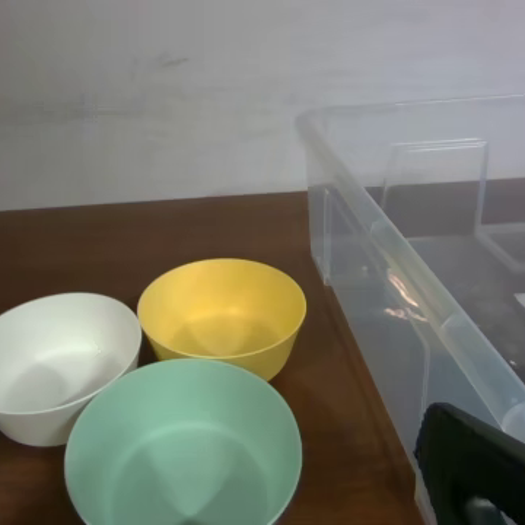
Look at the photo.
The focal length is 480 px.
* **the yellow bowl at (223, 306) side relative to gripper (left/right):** right
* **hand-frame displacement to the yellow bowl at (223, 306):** 0.021 m to the right, 0.135 m down, 0.270 m forward
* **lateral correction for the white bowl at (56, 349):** left
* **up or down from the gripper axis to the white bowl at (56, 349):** down
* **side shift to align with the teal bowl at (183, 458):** 0.009 m to the left
